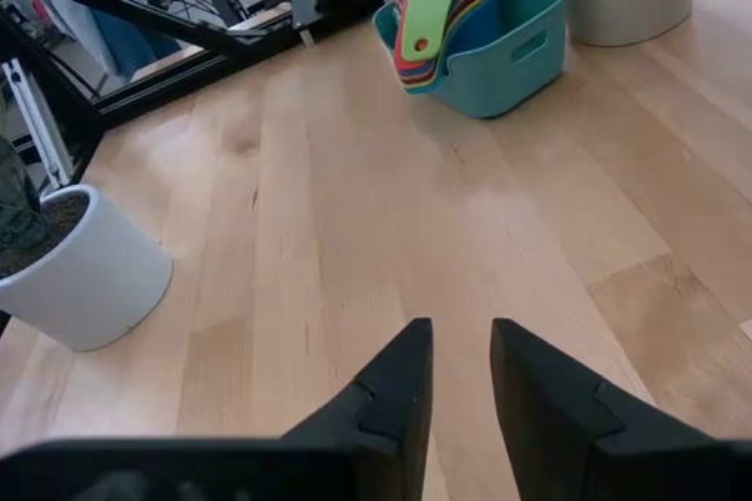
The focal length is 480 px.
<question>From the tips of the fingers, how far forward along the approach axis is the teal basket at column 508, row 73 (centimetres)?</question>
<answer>26.3 cm</answer>
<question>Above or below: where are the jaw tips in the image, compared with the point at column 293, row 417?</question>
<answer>Above</answer>
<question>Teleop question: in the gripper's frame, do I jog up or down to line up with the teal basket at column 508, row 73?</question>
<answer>Up</answer>
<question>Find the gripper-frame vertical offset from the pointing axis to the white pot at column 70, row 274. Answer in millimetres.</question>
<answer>52 mm down</answer>
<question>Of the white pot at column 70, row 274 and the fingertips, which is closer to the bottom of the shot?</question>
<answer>The fingertips</answer>
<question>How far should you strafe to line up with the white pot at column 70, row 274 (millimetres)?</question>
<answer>227 mm to the left</answer>
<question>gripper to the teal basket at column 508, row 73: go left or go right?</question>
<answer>Right</answer>
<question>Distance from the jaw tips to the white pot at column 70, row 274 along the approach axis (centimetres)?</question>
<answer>17.8 cm</answer>
